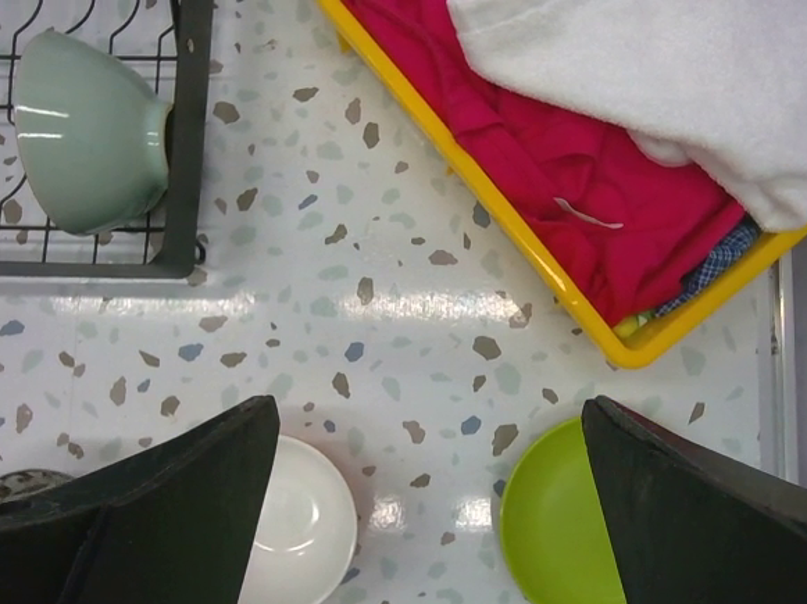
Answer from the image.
Q1. Does the pink cloth at column 543, row 153 come after or before the image centre in a left-to-right scan? Answer in JSON.
A1. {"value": "after"}

Q2. To get the pink cloth at column 543, row 153 out of the picture by the shortest sideways route, do I slide it left or right? Answer in JSON.
A2. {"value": "right"}

